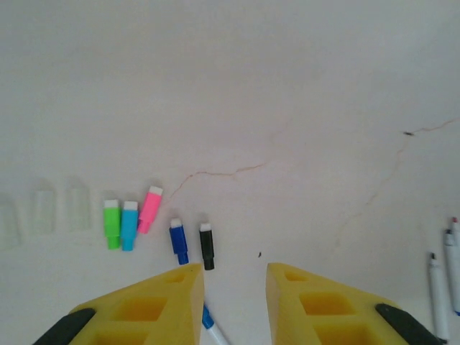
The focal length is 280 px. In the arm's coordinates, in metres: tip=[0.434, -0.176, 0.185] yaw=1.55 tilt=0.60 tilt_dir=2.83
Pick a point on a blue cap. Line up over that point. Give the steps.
Blue cap: at (208, 323)
Spot straight below the gripper: (200, 233)
Gap right in the image ≈ 0.007 m
Gap up in the image ≈ -0.077 m
Image right, in the arm's axes = (cos(yaw), sin(yaw)) = (cos(1.55), sin(1.55)) = (0.021, 1.000)
Image up, in the arm's axes = (-sin(yaw), cos(yaw)) = (-1.000, 0.021)
Move = gap right * image right + gap up * image up = 0.007 * (0.021, 1.000) + (-0.077) * (-1.000, 0.021) = (0.077, 0.005) m
Target = tip + move = (0.434, -0.176) + (0.077, 0.005) = (0.511, -0.171) m
Length of the move = sqrt(0.077^2 + 0.005^2) = 0.077 m
Lined up before the move (within 0.02 m)? 0.077 >= 0.02, so no
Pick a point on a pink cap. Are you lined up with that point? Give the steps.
Pink cap: at (152, 201)
Spot straight below the gripper: (200, 233)
Gap right in the image ≈ -0.042 m
Gap up in the image ≈ 0.028 m
Image right, in the arm's axes = (cos(yaw), sin(yaw)) = (cos(1.55), sin(1.55)) = (0.021, 1.000)
Image up, in the arm's axes = (-sin(yaw), cos(yaw)) = (-1.000, 0.021)
Move = gap right * image right + gap up * image up = -0.042 * (0.021, 1.000) + 0.028 * (-1.000, 0.021) = (-0.029, -0.041) m
Target = tip + move = (0.434, -0.176) + (-0.029, -0.041) = (0.405, -0.217) m
Length of the move = sqrt((-0.029)^2 + (-0.041)^2) = 0.050 m
Lined up (within 0.02 m)? 0.050 >= 0.02, so no
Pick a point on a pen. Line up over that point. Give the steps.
Pen: at (436, 282)
Spot straight below the gripper: (200, 233)
Gap right in the image ≈ 0.245 m
Gap up in the image ≈ -0.057 m
Image right, in the arm's axes = (cos(yaw), sin(yaw)) = (cos(1.55), sin(1.55)) = (0.021, 1.000)
Image up, in the arm's axes = (-sin(yaw), cos(yaw)) = (-1.000, 0.021)
Move = gap right * image right + gap up * image up = 0.245 * (0.021, 1.000) + (-0.057) * (-1.000, 0.021) = (0.062, 0.244) m
Target = tip + move = (0.434, -0.176) + (0.062, 0.244) = (0.496, 0.068) m
Length of the move = sqrt(0.062^2 + 0.244^2) = 0.252 m
Lined up before the move (within 0.02 m)? 0.252 >= 0.02, so no
